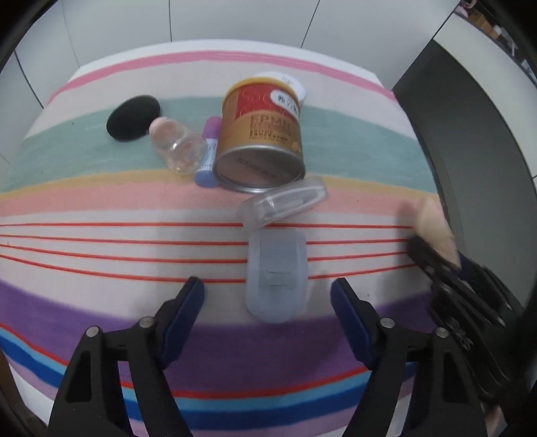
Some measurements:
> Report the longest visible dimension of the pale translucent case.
2.4 inches
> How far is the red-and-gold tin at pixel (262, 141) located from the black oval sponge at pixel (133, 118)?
5.2 inches
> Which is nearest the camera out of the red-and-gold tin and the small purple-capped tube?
the red-and-gold tin
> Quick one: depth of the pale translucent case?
5.0 inches
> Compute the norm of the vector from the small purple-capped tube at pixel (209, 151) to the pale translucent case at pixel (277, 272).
3.6 inches
